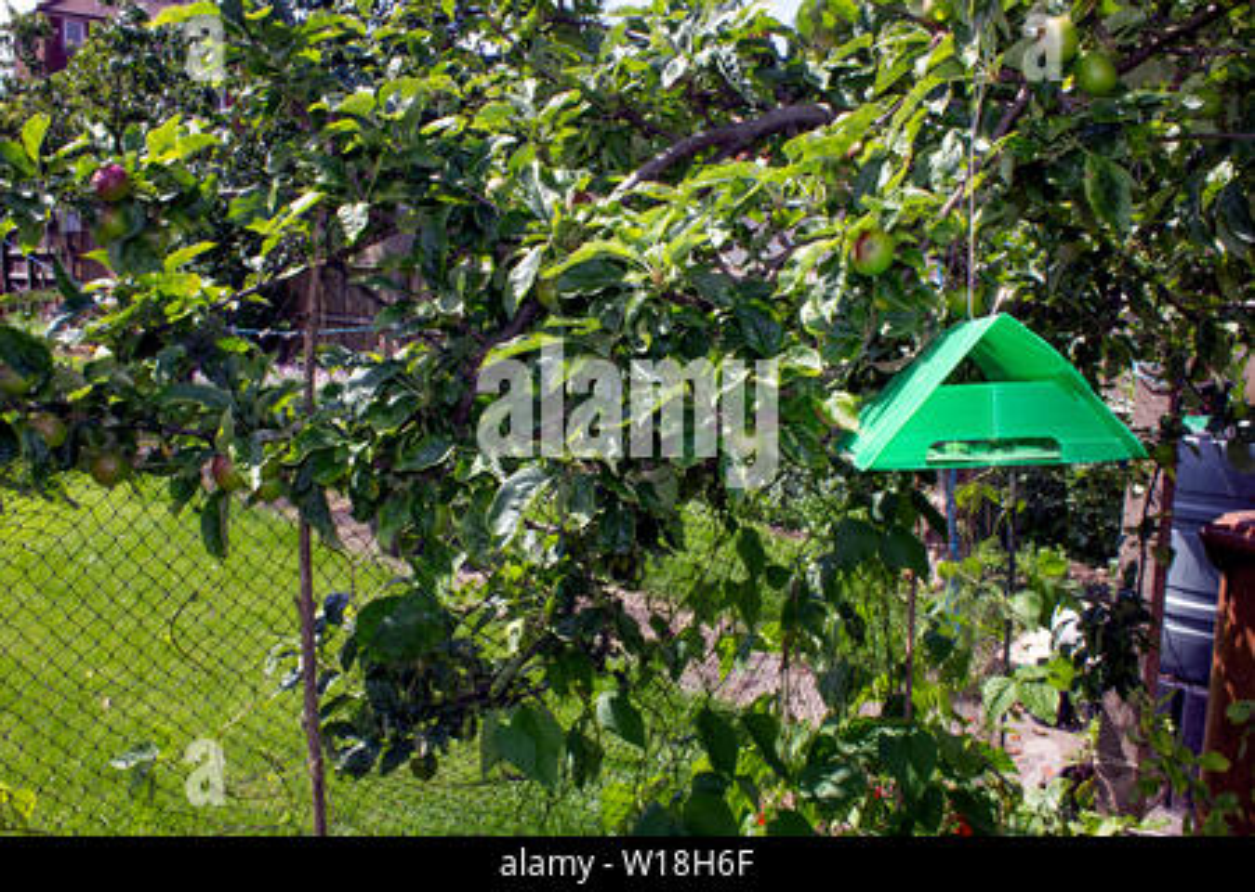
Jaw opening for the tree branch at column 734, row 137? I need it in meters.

0.04

